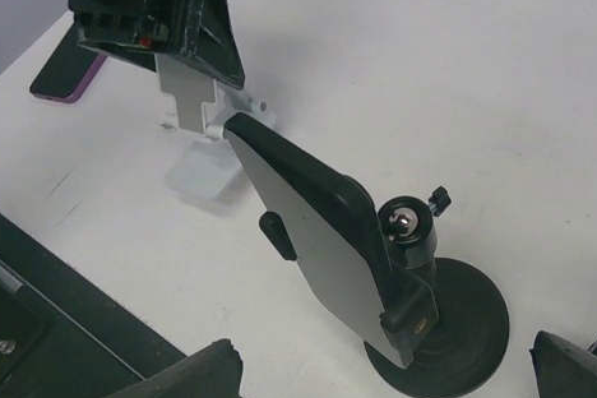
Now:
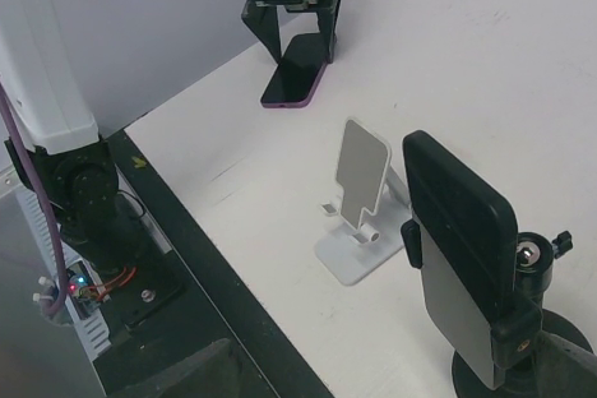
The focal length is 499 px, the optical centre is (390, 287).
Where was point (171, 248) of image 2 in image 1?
[22, 283]
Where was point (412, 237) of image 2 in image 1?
[274, 231]
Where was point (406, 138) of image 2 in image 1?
[227, 125]
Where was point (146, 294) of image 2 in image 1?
[2, 345]
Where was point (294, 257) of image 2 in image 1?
[168, 261]
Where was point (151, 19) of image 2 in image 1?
out of view
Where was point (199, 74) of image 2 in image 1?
[2, 67]
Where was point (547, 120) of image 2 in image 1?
[406, 54]
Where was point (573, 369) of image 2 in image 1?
on the gripper
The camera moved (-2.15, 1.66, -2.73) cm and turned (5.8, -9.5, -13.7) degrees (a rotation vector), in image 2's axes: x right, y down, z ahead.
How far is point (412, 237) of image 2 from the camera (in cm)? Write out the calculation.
In image 1: (274, 231)
Lens distortion: small
Without the rotation = (274, 231) rotated by (-5.8, 9.5, 13.7) degrees = (369, 267)
Shift in x = 369 - 412 = -43 px
Pixels from centre = 369 - 390 = -21 px
Depth = (focal length × move right - pixels from centre × move ahead) / shift = (499 × (-2.15) - (-21) × (-2.73)) / (-43) = (-1072.85 - 57.33) / (-43) = -1130.18 / (-43) = 26.3 cm
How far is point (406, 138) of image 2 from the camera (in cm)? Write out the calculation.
In image 1: (227, 125)
Lens distortion: small
Without the rotation = (227, 125) rotated by (-5.8, 9.5, 13.7) degrees = (351, 161)
Shift in x = 351 - 406 = -55 px
Pixels from centre = 351 - 390 = -39 px
Depth = (focal length × move right - pixels from centre × move ahead) / shift = (499 × (-2.15) - (-39) × (-2.73)) / (-55) = (-1072.85 - 106.47) / (-55) = -1179.32 / (-55) = 21.4 cm
